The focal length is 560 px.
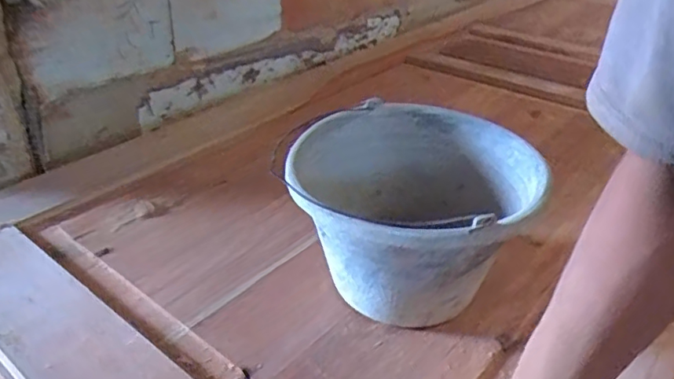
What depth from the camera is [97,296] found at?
2.043 ft

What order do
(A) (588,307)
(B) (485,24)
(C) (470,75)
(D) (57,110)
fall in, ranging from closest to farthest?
(A) (588,307) < (D) (57,110) < (C) (470,75) < (B) (485,24)

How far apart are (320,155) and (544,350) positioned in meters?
0.322

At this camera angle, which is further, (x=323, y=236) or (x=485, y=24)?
(x=485, y=24)

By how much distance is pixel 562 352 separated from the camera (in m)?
0.343

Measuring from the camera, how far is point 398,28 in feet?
5.814

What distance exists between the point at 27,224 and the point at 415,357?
1.756 feet

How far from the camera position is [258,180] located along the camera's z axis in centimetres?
86.1

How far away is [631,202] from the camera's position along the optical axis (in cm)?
36.5

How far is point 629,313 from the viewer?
346 mm

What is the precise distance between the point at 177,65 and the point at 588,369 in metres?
1.052

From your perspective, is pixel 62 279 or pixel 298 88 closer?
pixel 62 279

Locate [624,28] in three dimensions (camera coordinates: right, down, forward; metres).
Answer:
(0.181, -0.101, 0.349)

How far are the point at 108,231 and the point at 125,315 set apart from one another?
171mm

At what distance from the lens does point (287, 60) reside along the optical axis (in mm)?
1427

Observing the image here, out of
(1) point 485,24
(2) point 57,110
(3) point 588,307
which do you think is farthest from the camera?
(1) point 485,24

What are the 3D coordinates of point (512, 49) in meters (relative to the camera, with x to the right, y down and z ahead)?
(0.493, -0.391, 1.563)

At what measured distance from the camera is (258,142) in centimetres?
97.8

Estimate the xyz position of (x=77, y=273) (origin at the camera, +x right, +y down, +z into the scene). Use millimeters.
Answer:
(-312, 101, 670)

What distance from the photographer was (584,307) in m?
0.353

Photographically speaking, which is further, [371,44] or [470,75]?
[371,44]

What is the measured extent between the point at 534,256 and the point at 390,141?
230mm

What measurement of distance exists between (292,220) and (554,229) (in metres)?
0.343
